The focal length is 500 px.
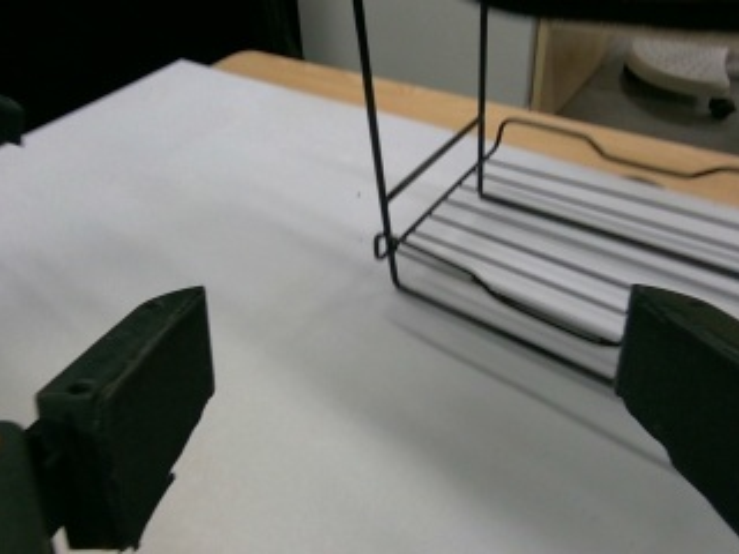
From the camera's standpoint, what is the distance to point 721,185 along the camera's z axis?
34.5 centimetres

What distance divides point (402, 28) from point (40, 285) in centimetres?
134.6

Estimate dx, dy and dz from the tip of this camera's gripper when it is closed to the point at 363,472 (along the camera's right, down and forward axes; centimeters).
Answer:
(-1.1, 8.2, 11.5)

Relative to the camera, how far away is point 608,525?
0.655ft

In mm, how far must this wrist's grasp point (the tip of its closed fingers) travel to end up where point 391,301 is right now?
188

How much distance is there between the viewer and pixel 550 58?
56.29 inches

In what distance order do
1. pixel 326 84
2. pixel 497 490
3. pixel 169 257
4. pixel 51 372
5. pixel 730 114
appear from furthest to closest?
1. pixel 730 114
2. pixel 326 84
3. pixel 169 257
4. pixel 51 372
5. pixel 497 490

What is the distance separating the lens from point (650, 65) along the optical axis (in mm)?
1567

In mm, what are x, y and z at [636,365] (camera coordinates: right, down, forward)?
(49, 16, 93)

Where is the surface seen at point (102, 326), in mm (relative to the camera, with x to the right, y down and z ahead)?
(-168, 31, 315)

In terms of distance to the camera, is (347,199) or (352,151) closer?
(347,199)

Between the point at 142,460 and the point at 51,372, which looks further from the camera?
the point at 51,372

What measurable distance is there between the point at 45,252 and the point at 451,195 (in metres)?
0.311

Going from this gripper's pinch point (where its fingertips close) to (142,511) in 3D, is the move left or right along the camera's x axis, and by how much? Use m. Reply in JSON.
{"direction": "left", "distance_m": 0.041}

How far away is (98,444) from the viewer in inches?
2.47

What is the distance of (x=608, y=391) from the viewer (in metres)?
0.242

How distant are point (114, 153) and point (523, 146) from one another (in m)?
0.384

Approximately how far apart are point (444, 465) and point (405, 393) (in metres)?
0.042

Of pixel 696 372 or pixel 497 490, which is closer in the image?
pixel 696 372

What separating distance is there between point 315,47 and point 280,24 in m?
0.152

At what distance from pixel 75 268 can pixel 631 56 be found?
182.7 centimetres

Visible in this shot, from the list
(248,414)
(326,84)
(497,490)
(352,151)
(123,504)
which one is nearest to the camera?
(123,504)

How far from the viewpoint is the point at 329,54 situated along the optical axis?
1465 mm

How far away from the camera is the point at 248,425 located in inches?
9.89

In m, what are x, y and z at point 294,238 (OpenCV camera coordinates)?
(-0.053, -0.027, 0.355)

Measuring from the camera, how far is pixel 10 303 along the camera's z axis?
34.2cm

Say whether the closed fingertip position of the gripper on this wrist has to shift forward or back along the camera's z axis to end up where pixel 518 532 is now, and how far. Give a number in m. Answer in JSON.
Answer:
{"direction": "forward", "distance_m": 0.089}
